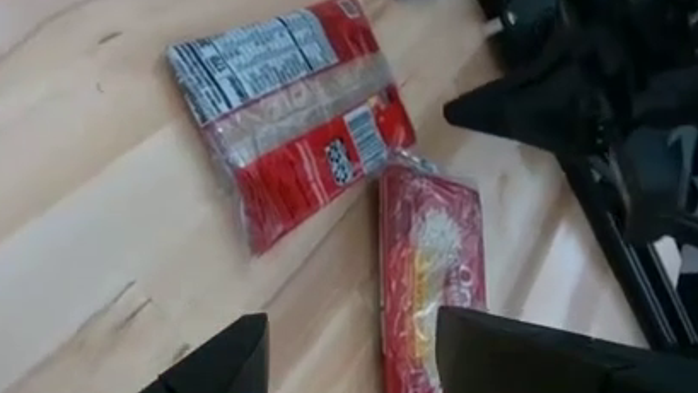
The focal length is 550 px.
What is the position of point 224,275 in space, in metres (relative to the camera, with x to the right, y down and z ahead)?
(-0.062, 0.039, 0.265)

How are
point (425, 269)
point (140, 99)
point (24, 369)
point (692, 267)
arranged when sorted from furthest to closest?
1. point (692, 267)
2. point (425, 269)
3. point (140, 99)
4. point (24, 369)

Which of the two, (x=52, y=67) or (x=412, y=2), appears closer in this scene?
(x=52, y=67)

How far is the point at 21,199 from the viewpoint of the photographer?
0.206 m

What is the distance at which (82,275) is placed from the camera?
0.215 meters

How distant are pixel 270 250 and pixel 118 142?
95 mm

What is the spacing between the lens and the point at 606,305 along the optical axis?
583mm

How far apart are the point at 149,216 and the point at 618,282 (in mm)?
542

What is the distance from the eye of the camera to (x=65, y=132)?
226 millimetres

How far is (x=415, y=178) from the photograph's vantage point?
35.3cm

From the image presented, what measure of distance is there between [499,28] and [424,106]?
16.0 cm

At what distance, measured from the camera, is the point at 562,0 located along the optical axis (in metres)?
0.359

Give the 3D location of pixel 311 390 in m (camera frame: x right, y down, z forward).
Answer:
(-0.020, 0.103, 0.286)

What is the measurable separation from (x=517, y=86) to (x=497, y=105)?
0.015 meters

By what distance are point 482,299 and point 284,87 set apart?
19.4cm

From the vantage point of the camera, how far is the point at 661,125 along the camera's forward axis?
12.36 inches

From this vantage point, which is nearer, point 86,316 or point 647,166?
point 86,316

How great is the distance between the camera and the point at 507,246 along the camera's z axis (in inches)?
18.48

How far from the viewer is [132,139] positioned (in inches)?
9.80

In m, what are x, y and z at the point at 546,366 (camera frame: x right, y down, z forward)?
(0.025, 0.022, 0.071)

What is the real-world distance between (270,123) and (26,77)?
0.120 m

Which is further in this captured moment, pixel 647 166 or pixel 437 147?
pixel 437 147

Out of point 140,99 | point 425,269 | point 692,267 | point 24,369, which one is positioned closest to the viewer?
point 24,369
